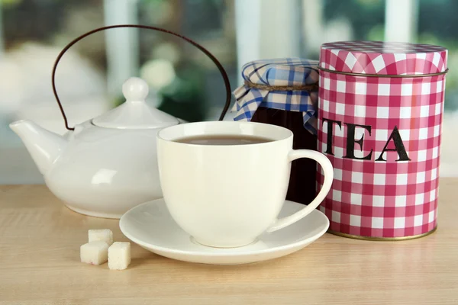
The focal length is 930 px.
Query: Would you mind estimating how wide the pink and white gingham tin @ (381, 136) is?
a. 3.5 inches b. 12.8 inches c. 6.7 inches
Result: a.
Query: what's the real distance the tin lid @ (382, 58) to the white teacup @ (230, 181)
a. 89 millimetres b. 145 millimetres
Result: b.
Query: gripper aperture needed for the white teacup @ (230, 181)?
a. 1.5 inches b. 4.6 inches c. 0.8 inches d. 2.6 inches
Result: b.
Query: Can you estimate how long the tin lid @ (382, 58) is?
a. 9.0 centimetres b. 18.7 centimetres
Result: a.
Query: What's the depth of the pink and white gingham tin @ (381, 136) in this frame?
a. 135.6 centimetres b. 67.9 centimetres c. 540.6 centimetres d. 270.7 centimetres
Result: b.
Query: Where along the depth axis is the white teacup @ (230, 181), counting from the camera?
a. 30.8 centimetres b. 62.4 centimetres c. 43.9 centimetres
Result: b.
